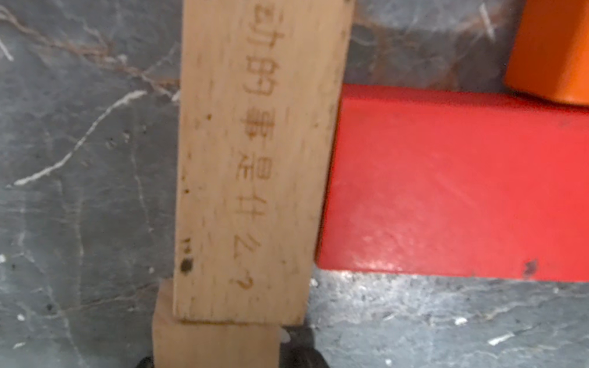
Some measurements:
Along the viewing axis, the point at (298, 356) lies beyond the point at (126, 152) by twenty-three millimetres.
Measured in 3D, the distance from the point at (368, 135) to the point at (298, 356) is fifty-five millimetres.
The scene depth at the point at (296, 165) is sixty-four millimetres.
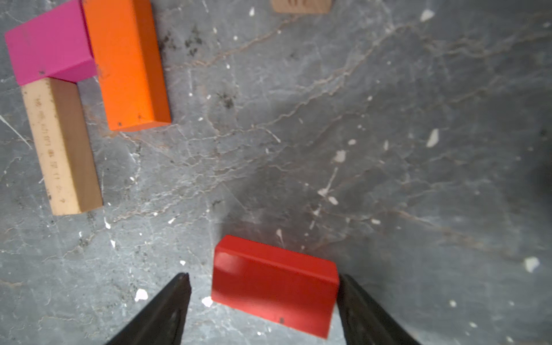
Along the viewing axis, the point at (170, 258) lies beyond the point at (419, 144) by forty-one millimetres.
Measured in 3D, the distance from the point at (68, 108) to the point at (170, 258) is one hundred five millimetres.
The scene depth at the point at (151, 229) is one hundred twenty-four millimetres.
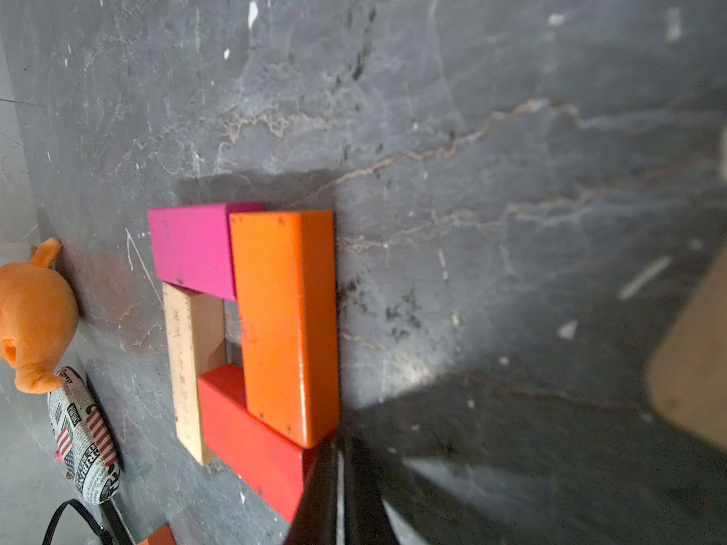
Measured in 3D, the distance from the point at (418, 392) to the point at (407, 479) is twenty-six millimetres.
The scene depth at the point at (338, 468) is eighty-seven millimetres.
